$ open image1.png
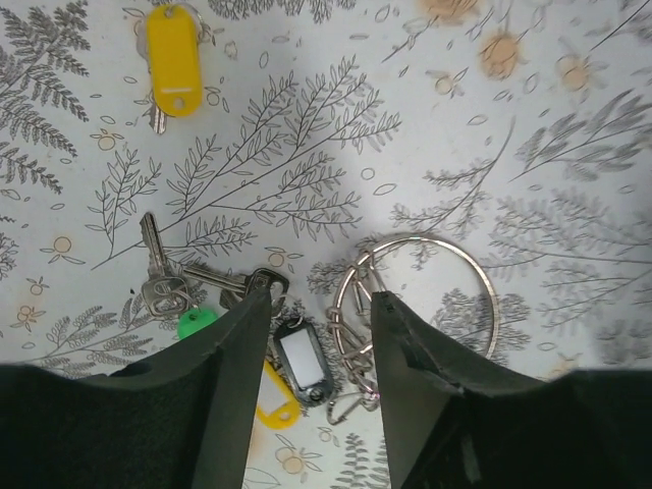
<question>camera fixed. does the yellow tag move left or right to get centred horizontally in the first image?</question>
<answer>right</answer>
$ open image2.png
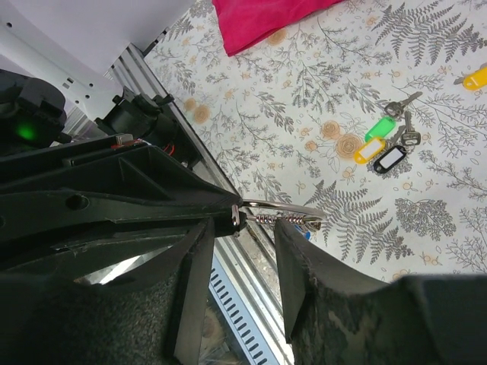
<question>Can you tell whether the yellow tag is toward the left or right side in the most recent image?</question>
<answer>right</answer>
